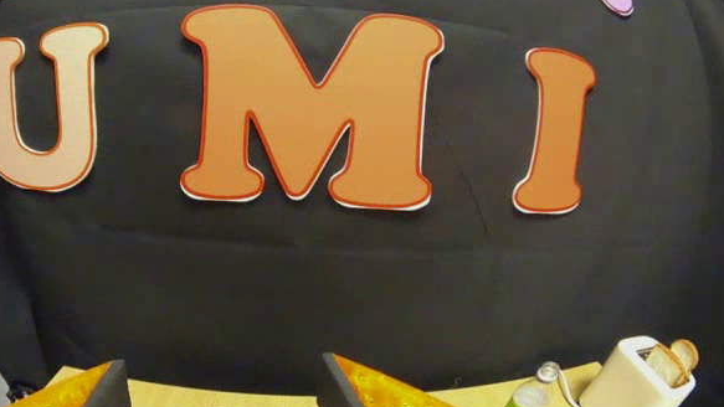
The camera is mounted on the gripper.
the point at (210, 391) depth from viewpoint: 0.59m
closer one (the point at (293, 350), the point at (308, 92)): the point at (308, 92)
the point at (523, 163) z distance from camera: 0.62m
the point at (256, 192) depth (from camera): 0.54m
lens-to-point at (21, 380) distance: 0.66m
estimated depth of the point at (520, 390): 0.47m
